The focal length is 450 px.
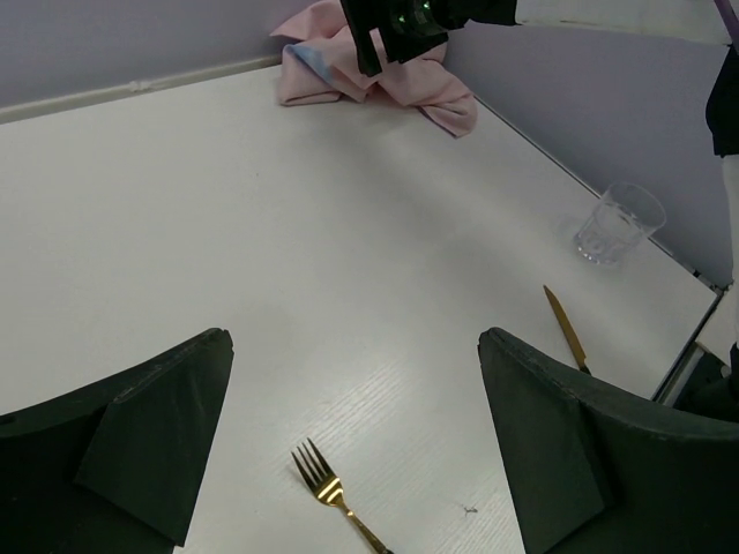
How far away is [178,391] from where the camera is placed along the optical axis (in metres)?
0.11

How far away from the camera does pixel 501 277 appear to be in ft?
1.86

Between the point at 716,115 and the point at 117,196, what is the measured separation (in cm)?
56.1

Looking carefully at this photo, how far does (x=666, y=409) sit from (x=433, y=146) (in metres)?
0.66

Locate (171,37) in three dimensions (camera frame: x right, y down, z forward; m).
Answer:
(-0.269, -0.329, 0.597)

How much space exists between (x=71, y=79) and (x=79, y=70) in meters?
0.01

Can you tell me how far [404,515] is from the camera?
37.9cm

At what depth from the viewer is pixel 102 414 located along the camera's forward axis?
8.0 centimetres

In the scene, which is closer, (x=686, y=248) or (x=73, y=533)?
(x=73, y=533)

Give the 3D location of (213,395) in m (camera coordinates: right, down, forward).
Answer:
(-0.047, 0.033, 0.133)

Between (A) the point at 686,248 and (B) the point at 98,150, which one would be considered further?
(A) the point at 686,248

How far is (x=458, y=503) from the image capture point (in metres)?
0.40

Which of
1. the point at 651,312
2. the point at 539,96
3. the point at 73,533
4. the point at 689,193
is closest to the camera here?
the point at 73,533

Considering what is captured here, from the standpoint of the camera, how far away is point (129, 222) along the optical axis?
0.47 m

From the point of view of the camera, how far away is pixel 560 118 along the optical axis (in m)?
0.77

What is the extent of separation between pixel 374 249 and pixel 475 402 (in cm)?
20.5

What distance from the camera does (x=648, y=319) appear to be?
59.4cm

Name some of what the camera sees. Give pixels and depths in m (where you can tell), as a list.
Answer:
- clear glass [618,223]
- fork [329,489]: 0.373 m
- knife [567,329]: 0.543 m
